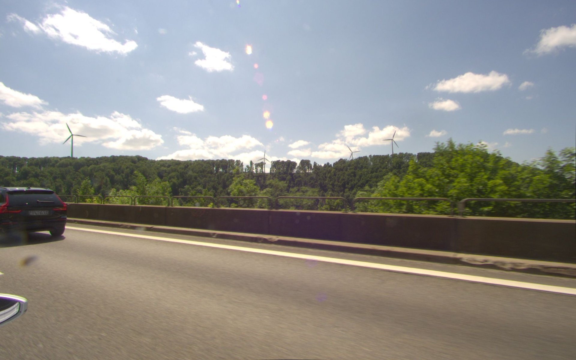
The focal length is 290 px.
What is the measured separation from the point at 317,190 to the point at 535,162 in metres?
9.27

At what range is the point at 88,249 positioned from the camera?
25.2 feet

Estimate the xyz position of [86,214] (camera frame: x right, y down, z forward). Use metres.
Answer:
(-10.04, 1.41, 14.66)

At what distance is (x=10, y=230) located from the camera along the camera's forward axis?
822 cm

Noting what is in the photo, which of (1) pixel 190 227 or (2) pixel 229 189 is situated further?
(2) pixel 229 189

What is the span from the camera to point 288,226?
338 inches

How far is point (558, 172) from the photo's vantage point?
1038 cm

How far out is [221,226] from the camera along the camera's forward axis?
1000cm

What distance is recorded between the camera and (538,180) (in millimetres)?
10327

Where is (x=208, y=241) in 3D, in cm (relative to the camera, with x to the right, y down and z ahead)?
(-235, 157, 865)

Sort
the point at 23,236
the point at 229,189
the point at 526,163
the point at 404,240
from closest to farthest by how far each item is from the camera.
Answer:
1. the point at 404,240
2. the point at 23,236
3. the point at 526,163
4. the point at 229,189

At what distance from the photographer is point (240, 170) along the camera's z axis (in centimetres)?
1729

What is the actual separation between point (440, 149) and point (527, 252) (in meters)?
10.1

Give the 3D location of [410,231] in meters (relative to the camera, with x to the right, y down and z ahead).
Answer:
(2.83, 1.02, 6.80)

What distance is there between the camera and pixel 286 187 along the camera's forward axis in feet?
52.4

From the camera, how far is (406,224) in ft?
22.5

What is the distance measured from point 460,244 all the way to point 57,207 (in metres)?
11.2

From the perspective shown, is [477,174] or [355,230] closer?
[355,230]

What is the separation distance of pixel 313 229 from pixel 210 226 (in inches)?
159

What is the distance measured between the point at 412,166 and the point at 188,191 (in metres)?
19.8

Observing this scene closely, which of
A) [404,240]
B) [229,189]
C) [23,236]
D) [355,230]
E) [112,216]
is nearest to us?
[404,240]

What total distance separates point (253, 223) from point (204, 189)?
62.9 feet

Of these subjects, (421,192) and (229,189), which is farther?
(229,189)
